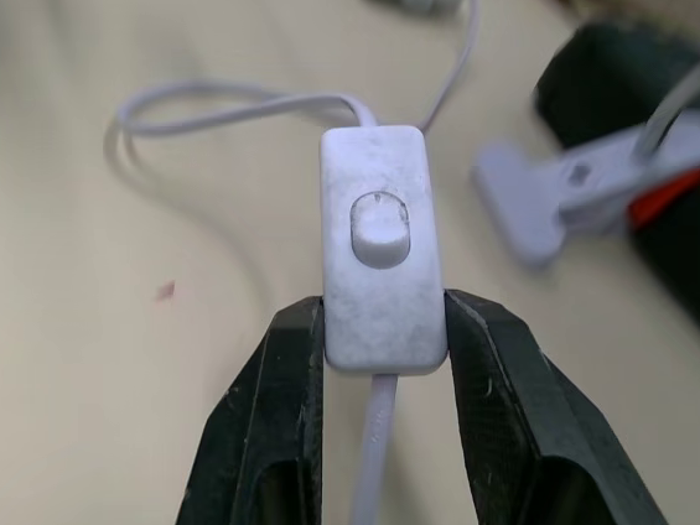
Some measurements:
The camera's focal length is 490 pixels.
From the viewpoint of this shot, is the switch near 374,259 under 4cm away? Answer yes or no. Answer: no
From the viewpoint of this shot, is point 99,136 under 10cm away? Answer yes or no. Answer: no
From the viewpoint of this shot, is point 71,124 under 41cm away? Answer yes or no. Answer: yes
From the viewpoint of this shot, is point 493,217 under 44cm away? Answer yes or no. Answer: yes
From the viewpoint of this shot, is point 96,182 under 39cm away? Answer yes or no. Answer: yes
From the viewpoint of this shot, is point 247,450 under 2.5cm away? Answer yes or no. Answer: no
